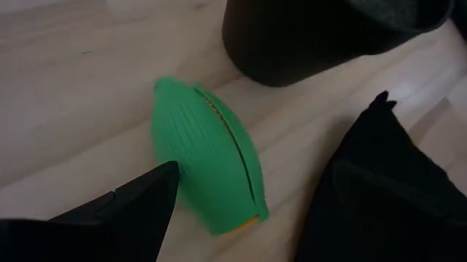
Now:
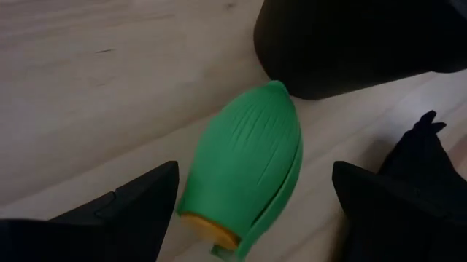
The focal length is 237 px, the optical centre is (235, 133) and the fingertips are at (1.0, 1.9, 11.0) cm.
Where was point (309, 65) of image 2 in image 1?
[266, 56]
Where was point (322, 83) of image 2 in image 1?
[282, 71]
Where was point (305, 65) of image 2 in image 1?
[263, 57]
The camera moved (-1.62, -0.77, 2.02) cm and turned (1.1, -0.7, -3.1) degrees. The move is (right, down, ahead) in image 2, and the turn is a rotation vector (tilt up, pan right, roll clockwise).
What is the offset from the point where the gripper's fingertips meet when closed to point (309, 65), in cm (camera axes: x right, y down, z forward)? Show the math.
Match in image 1: (266, 56)
Lens distortion: small
Without the rotation = (266, 56) rotated by (-1.1, 0.7, 3.1) degrees = (273, 63)
Parallax in x = 273 - 309 = -36 px
Pixels from centre = 273 - 235 = 38 px
Depth = (focal length * move right - pixels from centre * move ahead) / parallax = (237 * (-1.62) - 38 * 2.02) / (-36) = (-383.94 - 76.76) / (-36) = -460.7 / (-36) = 12.8 cm
Right of the camera = (x - centre x) * depth / focal length = (309 - 235) * 12.8 / 237 = 4.0 cm
Down from the camera = (y - centre y) * depth / focal length = (65 - 133) * 12.8 / 237 = -3.7 cm
From the fingertips = (right, down, depth) - fingertips = (4.0, -3.7, 12.8) - (1.0, 1.9, 11.0) = (3.0, -5.6, 1.8) cm
Would the fingertips close on that exact spot? no
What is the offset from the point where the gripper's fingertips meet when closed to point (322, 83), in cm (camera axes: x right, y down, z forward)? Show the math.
Match in image 1: (282, 71)
Lens distortion: small
Without the rotation = (282, 71) rotated by (-1.1, 0.7, 3.1) degrees = (288, 78)
Parallax in x = 288 - 322 = -34 px
Pixels from centre = 288 - 235 = 53 px
Depth = (focal length * move right - pixels from centre * move ahead) / parallax = (237 * (-1.62) - 53 * 2.02) / (-34) = (-383.94 - 107.06) / (-34) = -491 / (-34) = 14.4 cm
Right of the camera = (x - centre x) * depth / focal length = (322 - 235) * 14.4 / 237 = 5.3 cm
Down from the camera = (y - centre y) * depth / focal length = (83 - 133) * 14.4 / 237 = -3.0 cm
From the fingertips = (right, down, depth) - fingertips = (5.3, -3.0, 14.4) - (1.0, 1.9, 11.0) = (4.3, -4.9, 3.4) cm
Would the fingertips close on that exact spot? no
